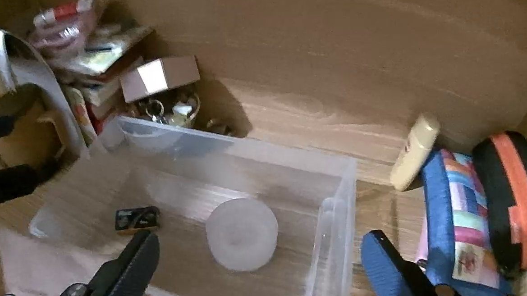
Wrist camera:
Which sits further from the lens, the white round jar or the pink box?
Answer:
Probably the pink box.
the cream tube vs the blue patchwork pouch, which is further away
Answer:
I think the cream tube.
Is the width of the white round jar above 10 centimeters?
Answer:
No
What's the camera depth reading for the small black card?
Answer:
26.4 centimeters or so.
